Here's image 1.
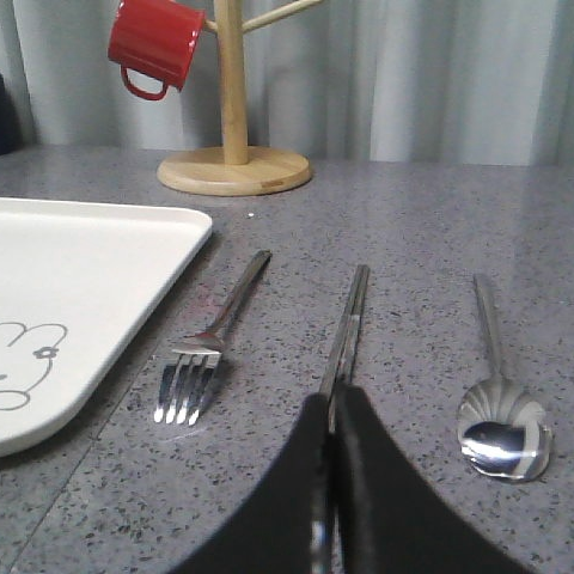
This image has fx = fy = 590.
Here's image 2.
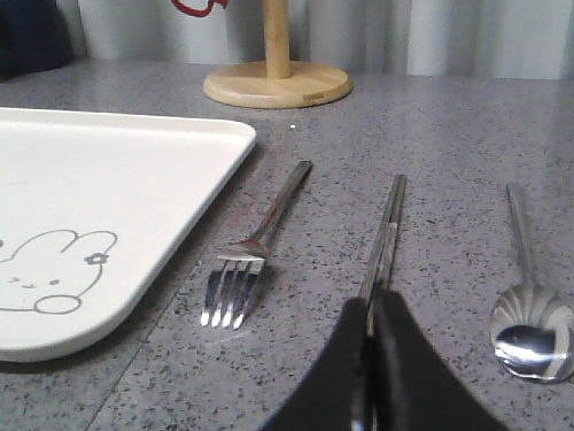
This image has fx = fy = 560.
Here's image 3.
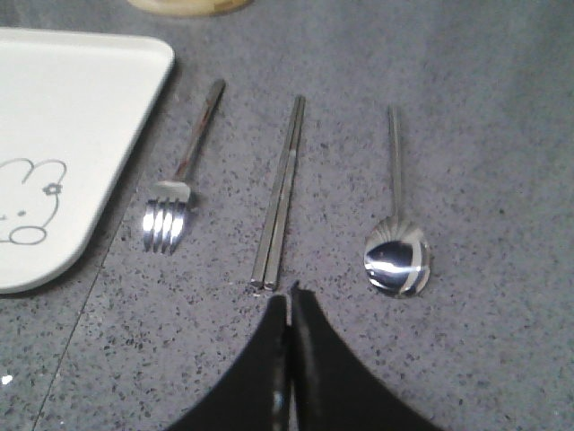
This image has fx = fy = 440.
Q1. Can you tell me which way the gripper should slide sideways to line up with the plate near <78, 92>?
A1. left

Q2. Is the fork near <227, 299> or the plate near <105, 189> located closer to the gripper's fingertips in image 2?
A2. fork

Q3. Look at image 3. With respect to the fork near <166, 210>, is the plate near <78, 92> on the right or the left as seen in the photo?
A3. left

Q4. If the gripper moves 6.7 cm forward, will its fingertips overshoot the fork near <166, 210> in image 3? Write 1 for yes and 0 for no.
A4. 0

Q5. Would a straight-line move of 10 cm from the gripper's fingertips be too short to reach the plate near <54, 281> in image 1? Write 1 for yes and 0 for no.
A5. 1

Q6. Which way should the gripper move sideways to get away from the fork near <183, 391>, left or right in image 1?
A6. right

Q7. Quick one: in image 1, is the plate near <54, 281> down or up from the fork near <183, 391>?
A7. up

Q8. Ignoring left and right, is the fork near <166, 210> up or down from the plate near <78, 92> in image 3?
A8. down

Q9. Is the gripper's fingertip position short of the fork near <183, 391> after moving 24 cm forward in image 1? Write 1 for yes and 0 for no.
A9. 0

